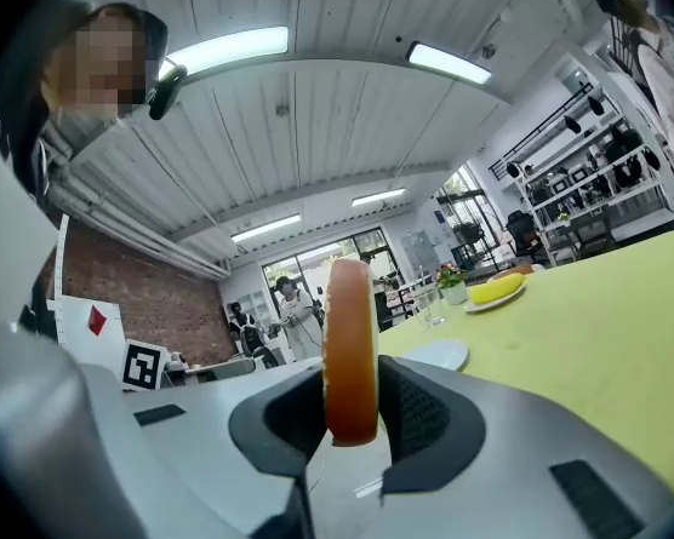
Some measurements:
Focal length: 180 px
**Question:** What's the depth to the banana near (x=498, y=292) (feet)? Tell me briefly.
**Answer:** Roughly 1.2ft.

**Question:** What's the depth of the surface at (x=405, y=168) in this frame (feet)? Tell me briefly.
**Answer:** Somewhere near 10.3ft.

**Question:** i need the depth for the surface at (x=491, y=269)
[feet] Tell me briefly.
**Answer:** It's about 10.2ft away.

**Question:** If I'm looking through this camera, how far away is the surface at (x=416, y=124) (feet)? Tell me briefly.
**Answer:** It's roughly 6.9ft from the lens.

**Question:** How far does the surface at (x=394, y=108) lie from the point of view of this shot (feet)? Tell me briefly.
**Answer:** It's 5.9ft away.

